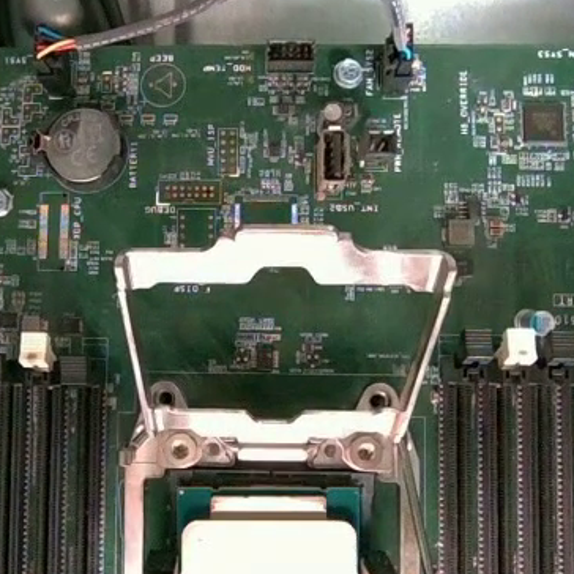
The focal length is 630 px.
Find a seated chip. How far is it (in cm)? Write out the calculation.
Pixel: (543, 117)
Endpoints: (522, 123), (565, 123)
Apparent size = 565 - 522 = 43 px
Actual size ≈ 1.1 cm
Distance = focal length * actual size / apparent size = 630 * 1.1 / 43 = 16.1 cm
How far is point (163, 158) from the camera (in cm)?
16.9
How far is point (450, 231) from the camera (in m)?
0.164
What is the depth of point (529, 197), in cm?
16.5
